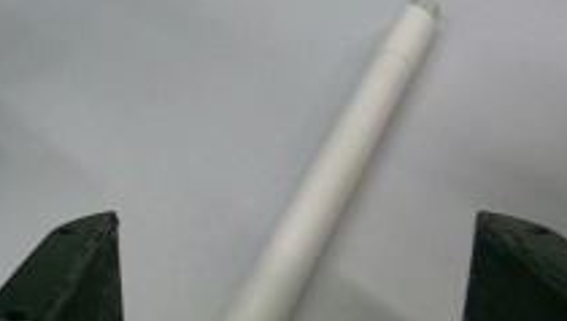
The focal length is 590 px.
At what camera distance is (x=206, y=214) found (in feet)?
0.514

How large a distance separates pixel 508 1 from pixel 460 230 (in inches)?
3.44

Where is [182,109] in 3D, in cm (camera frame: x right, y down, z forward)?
(-3.2, -1.6, 18.2)

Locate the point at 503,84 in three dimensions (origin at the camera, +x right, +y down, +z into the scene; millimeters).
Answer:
(62, -21, 174)

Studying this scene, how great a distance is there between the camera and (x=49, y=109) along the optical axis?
0.617ft

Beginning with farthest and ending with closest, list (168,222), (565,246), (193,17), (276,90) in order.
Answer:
(193,17)
(276,90)
(168,222)
(565,246)

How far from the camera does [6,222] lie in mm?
162

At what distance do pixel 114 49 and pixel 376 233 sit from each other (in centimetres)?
11.3

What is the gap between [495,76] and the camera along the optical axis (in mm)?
176

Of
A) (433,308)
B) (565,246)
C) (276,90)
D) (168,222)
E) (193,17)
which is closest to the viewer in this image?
(565,246)

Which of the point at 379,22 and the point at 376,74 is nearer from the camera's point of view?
the point at 376,74

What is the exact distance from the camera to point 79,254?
7.8 cm

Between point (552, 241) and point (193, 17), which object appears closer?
point (552, 241)

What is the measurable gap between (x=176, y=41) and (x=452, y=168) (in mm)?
101

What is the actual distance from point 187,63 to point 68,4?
2.48 inches

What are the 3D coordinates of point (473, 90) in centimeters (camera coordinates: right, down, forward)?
(5.4, -2.0, 17.3)

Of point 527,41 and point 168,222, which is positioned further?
point 527,41

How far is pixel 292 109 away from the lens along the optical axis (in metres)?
0.177

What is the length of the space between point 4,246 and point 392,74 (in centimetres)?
12.1

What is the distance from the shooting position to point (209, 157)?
168 millimetres

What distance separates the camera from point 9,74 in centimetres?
20.1

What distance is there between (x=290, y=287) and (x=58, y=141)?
3.52 inches

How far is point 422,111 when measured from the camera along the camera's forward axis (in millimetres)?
171
